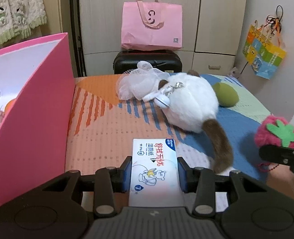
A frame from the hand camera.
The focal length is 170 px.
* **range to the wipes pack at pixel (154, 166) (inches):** 5
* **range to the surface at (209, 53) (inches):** 40
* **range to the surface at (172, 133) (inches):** 9
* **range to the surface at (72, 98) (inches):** 11
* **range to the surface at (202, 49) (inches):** 39
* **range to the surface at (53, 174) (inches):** 5
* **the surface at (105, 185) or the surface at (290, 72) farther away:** surface at (290, 72)
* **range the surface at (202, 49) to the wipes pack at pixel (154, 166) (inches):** 42
